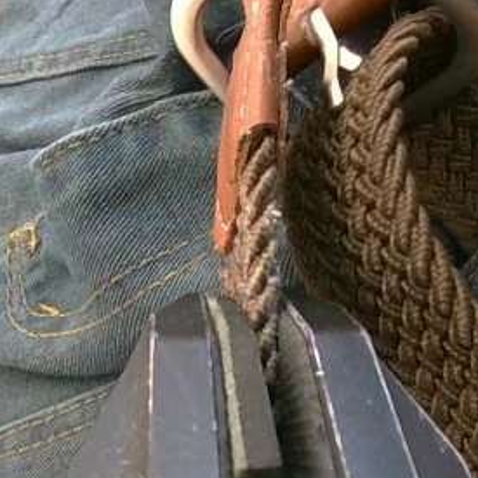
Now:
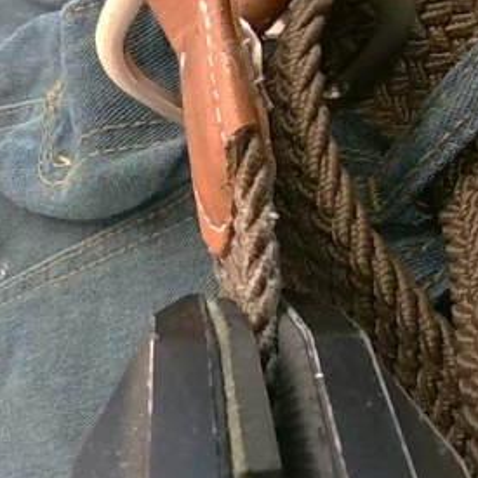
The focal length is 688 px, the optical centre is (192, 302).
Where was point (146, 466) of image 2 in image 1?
on the gripper
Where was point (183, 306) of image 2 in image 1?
on the gripper
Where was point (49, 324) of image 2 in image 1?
out of view
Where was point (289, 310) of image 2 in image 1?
on the gripper
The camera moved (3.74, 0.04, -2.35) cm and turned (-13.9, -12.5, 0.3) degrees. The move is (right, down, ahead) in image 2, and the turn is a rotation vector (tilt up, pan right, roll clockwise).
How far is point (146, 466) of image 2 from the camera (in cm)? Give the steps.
Same point in image 1: it moves with the camera, so can't triangulate
Depth ≈ 6.0 cm
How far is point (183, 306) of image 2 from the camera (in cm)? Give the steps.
Same point in image 1: it moves with the camera, so can't triangulate
Depth ≈ 8.0 cm
